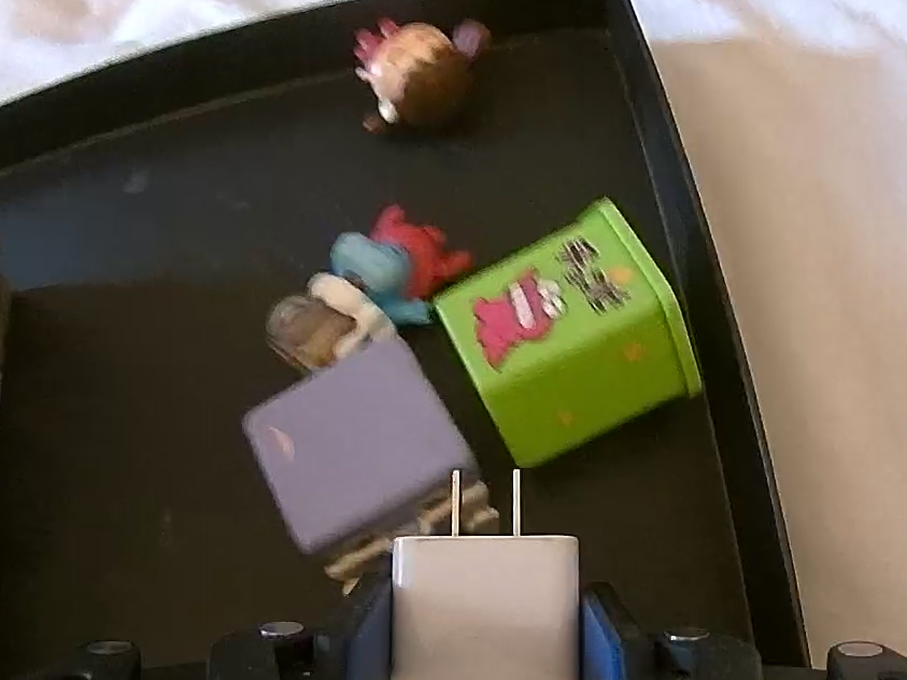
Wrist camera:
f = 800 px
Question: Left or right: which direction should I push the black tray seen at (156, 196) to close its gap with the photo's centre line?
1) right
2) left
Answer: 1

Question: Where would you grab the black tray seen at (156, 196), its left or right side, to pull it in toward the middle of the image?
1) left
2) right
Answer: 2

